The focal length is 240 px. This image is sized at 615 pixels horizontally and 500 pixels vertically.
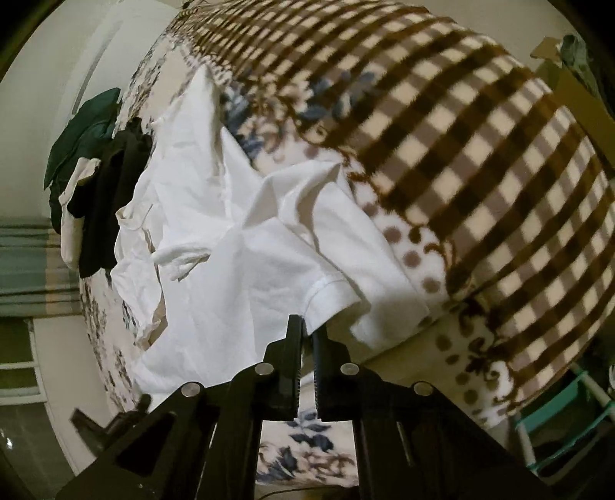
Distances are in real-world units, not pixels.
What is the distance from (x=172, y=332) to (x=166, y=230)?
12.5 centimetres

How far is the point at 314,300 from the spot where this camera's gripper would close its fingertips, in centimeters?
1.8

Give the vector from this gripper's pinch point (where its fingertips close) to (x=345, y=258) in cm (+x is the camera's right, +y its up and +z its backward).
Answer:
(2.3, 3.8, -0.9)

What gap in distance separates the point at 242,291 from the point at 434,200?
0.141 m

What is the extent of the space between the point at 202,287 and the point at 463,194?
0.209 m

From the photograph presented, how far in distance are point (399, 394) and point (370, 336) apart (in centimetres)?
7.3

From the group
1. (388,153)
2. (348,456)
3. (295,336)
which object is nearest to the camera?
(295,336)

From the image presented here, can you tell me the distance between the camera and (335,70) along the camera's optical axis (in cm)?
14.3

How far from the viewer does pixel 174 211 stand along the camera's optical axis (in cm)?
24.0

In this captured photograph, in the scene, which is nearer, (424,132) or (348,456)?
(424,132)

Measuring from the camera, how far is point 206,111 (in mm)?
199

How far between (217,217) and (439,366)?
0.722 feet

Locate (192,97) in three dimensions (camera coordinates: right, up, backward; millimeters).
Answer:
(-136, 195, -208)

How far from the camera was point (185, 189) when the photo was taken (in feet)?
0.750

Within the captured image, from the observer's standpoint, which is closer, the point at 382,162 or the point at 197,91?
the point at 382,162

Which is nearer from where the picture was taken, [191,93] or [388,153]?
[388,153]

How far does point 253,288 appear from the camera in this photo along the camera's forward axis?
15.8 cm

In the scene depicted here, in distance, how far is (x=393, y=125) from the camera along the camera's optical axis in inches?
5.01

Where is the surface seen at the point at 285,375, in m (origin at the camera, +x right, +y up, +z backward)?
(-0.007, -0.040, -0.075)

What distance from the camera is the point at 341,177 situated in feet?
0.479

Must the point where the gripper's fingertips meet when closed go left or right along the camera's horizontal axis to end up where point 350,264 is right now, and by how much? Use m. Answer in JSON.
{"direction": "right", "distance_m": 0.025}

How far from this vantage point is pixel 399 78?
0.393 ft

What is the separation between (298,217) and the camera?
0.145 m

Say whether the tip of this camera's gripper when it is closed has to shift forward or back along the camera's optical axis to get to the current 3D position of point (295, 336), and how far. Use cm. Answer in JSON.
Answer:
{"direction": "back", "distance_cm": 3.1}

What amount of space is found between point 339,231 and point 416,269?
0.173ft

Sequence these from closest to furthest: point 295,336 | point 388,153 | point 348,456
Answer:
point 295,336
point 388,153
point 348,456

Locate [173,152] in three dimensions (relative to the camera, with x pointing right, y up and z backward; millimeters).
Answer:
(-169, 139, -244)
